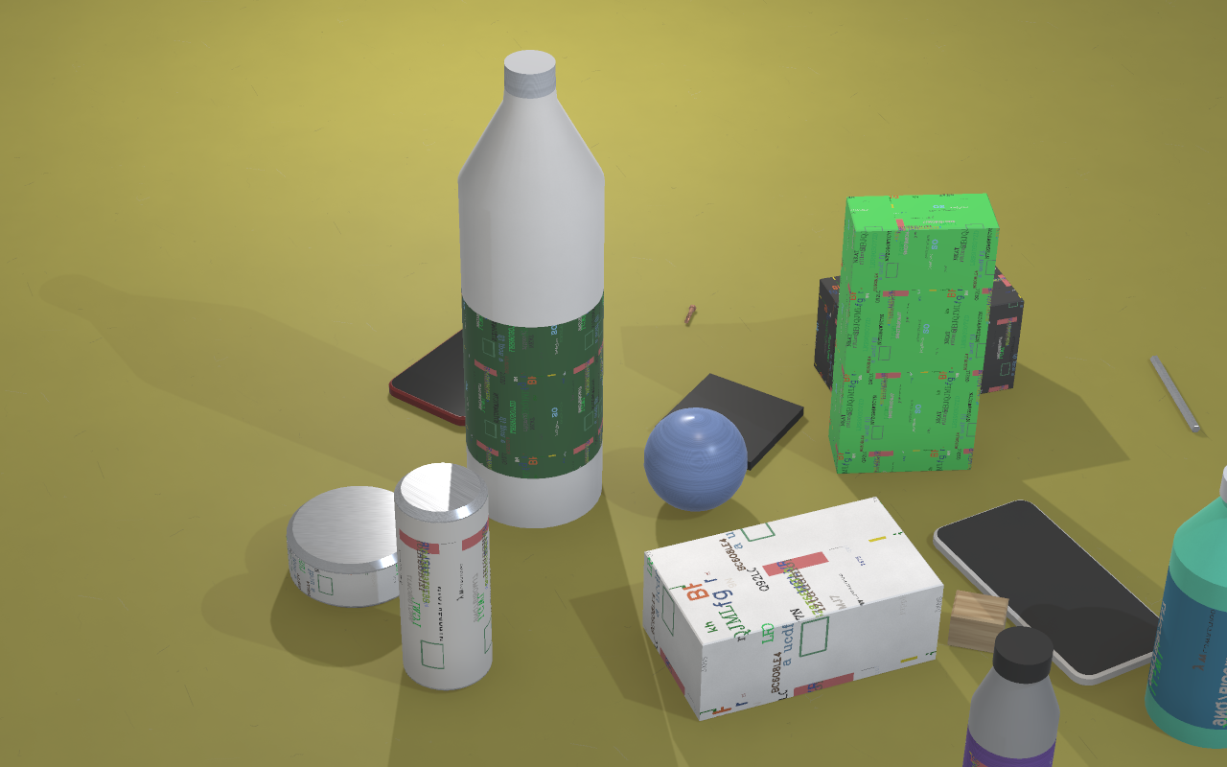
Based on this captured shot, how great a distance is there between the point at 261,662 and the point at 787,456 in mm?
386

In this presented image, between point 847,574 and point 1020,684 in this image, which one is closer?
point 1020,684

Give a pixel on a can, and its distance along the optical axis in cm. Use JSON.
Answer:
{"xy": [345, 547], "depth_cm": 147.8}

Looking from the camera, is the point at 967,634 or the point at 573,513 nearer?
the point at 967,634

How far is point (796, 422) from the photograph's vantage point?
5.403ft

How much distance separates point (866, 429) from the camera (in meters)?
1.580

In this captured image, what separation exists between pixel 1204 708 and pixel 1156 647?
44 mm

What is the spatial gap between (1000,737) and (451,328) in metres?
0.615

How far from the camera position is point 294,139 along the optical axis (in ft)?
6.418

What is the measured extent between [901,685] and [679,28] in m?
0.852

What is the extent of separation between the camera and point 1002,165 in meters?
1.933

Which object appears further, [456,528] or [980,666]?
[980,666]

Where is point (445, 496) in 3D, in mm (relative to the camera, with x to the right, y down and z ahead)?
(-94, 63, 1360)

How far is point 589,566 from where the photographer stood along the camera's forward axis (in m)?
1.521

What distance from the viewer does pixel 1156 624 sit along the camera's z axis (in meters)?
1.468

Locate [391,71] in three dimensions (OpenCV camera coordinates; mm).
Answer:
(-188, -264, 2052)

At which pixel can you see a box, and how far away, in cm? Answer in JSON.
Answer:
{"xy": [790, 607], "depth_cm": 139.9}

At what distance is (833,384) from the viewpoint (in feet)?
5.261

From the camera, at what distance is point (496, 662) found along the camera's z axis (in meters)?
1.447
